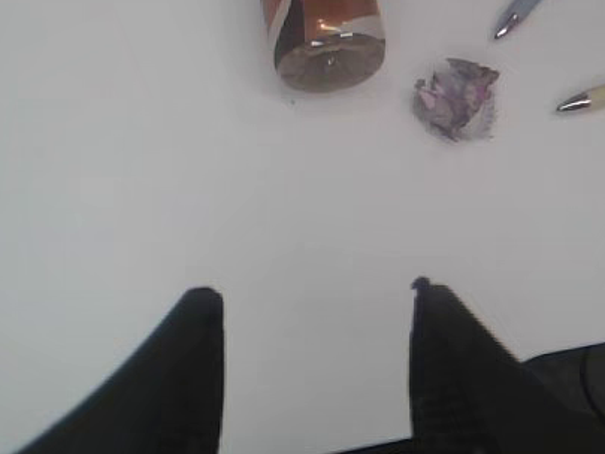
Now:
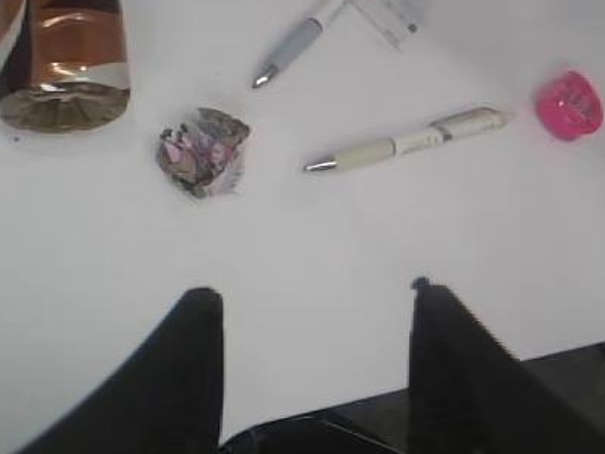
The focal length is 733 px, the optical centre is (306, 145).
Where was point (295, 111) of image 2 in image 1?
[540, 56]
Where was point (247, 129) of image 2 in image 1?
[496, 72]
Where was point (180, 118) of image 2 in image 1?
[430, 70]
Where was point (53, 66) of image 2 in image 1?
[320, 23]
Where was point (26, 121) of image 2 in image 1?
[301, 80]
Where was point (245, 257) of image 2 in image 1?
[508, 196]
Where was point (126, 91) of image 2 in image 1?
[382, 42]
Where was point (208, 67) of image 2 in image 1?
[450, 25]
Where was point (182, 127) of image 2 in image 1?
[434, 77]
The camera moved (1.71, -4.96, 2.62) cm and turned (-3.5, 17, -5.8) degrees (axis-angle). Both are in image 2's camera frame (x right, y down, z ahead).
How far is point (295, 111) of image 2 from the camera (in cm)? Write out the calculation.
Same point in image 1: (540, 56)
Lens distortion: small
With the camera's turn undone = (540, 56) rotated by (3.5, -17, 5.8) degrees = (326, 28)
Shift in y = 28 - 111 = -83 px
Pixels from centre = 28 - 145 = -117 px
Depth = (focal length * move down - pixels from centre * move ahead) / shift = (733 * (-4.96) - (-117) * 2.62) / (-83) = (-3635.68 - (-306.54)) / (-83) = -3329.14 / (-83) = 40.1 cm
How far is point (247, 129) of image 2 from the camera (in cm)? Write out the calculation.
Same point in image 1: (496, 72)
Lens distortion: small
With the camera's turn undone = (496, 72) rotated by (3.5, -17, 5.8) degrees = (284, 38)
Shift in y = 38 - 129 = -91 px
Pixels from centre = 38 - 145 = -107 px
Depth = (focal length * move down - pixels from centre * move ahead) / shift = (733 * (-4.96) - (-107) * 2.62) / (-91) = (-3635.68 - (-280.34)) / (-91) = -3355.34 / (-91) = 36.9 cm
